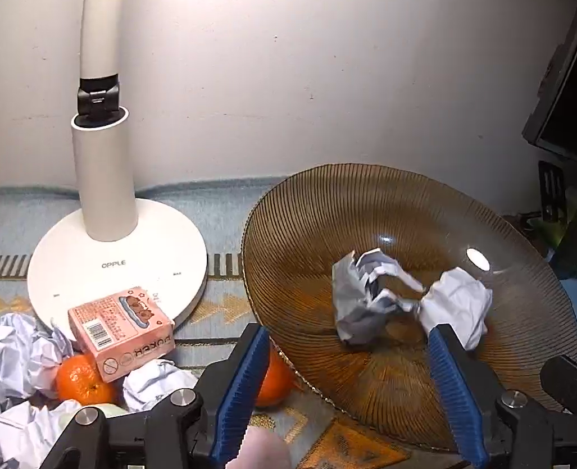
Looking through the camera, the spot at pixel x=175, y=23 is about 0.24 metres away.
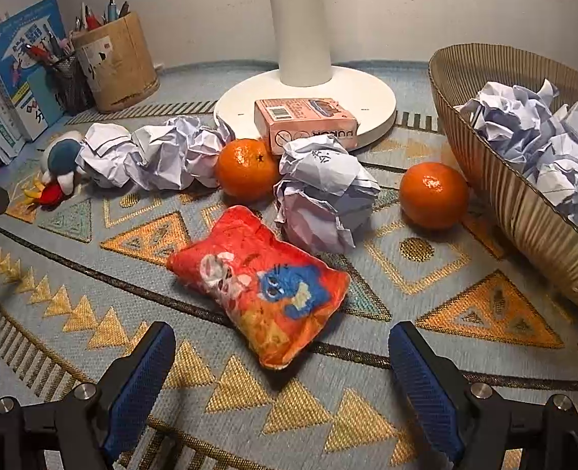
Looking through the camera, the spot at pixel x=392, y=158 is about 0.21 metres away.
